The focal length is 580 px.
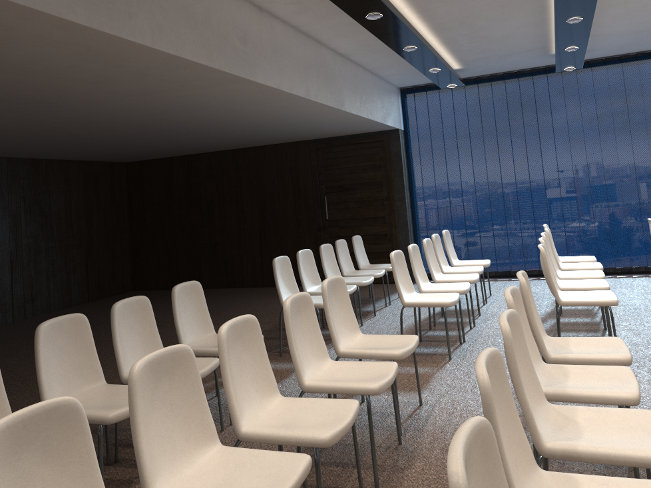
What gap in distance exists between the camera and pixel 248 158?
33.6 ft

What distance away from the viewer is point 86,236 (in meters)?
10.3

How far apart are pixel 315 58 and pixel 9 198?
560cm

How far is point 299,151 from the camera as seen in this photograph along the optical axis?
9858 mm

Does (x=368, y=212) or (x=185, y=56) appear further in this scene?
(x=368, y=212)

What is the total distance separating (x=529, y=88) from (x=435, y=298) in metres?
4.78

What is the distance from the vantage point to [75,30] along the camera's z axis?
308 centimetres

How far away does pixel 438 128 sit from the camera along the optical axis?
30.2 feet

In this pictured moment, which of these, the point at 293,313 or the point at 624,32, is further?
the point at 624,32

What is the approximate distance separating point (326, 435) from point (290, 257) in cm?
765

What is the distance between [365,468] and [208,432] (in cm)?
114

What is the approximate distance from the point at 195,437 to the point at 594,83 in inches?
313

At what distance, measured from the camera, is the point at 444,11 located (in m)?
5.42

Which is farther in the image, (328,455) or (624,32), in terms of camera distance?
(624,32)

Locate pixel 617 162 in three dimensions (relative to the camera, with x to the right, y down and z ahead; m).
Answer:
(4.22, -1.17, 8.33)

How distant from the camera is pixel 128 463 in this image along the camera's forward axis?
11.9 ft

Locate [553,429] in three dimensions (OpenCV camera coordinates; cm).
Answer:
(89, 71, 242)

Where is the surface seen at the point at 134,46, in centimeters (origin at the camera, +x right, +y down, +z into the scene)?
(-119, -121, 348)

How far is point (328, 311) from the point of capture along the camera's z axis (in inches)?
151

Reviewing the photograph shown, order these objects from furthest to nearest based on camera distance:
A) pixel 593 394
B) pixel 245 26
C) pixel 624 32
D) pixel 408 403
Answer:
1. pixel 624 32
2. pixel 245 26
3. pixel 408 403
4. pixel 593 394

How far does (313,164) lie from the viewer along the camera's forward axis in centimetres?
980

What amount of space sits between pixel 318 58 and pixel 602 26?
335cm

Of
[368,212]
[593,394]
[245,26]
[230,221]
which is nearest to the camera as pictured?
[593,394]
